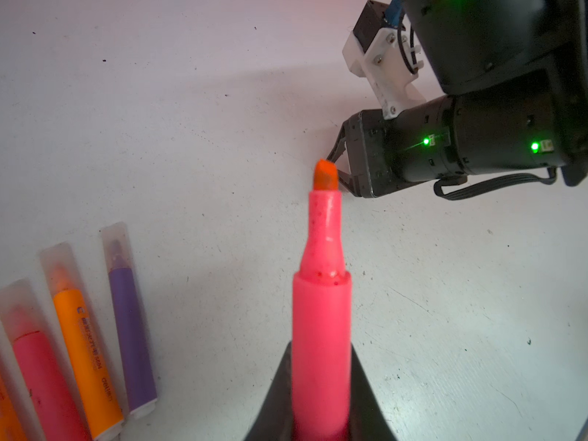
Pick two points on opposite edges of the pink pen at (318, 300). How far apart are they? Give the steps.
Physical size ≈ 1.4 cm
Edges: (292, 300), (351, 300)
Size in the image = 351 - 292 = 59 px
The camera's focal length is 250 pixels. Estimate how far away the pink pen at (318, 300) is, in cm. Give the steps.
Distance from the camera = focal length · physical size / size in the image = 250 · 1.4 / 59 = 5.9 cm
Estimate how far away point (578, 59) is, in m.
0.110
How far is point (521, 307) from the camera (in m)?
0.285
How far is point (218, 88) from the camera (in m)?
0.315
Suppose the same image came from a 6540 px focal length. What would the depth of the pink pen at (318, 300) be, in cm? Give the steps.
Distance from the camera = focal length · physical size / size in the image = 6540 · 1.4 / 59 = 155.2 cm
